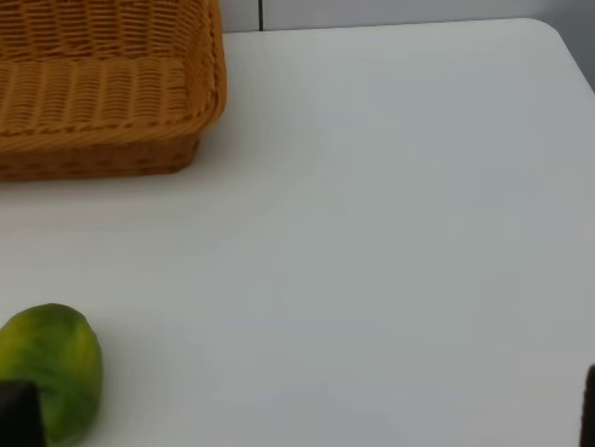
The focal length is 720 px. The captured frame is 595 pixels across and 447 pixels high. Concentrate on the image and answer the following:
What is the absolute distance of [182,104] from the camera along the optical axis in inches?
22.91

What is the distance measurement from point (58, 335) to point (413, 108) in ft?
1.141

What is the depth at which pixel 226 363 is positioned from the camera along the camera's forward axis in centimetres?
43.0

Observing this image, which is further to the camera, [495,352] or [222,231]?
[222,231]

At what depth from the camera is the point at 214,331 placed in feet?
1.462

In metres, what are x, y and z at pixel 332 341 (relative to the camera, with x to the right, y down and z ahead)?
(0.021, 0.071, 0.441)

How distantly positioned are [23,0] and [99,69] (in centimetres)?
7.7

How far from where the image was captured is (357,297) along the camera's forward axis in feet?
1.524

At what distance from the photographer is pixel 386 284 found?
18.56 inches

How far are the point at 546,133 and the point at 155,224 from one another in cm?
31.2

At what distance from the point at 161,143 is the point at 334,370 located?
7.81 inches

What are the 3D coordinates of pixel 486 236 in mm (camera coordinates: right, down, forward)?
(130, 9, 502)

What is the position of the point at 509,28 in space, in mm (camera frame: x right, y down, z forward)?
(198, -182, 686)

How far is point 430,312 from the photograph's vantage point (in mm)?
456

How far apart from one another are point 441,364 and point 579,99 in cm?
29.7

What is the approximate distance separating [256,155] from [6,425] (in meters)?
0.463

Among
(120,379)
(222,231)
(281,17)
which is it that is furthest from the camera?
(281,17)

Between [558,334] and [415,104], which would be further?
[415,104]

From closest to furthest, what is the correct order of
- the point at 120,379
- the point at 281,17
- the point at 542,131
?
the point at 120,379 < the point at 542,131 < the point at 281,17

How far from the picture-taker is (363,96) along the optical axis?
2.013ft

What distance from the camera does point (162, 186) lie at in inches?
21.08

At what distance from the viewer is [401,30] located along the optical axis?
2.243 feet

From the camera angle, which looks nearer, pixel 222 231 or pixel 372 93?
pixel 222 231
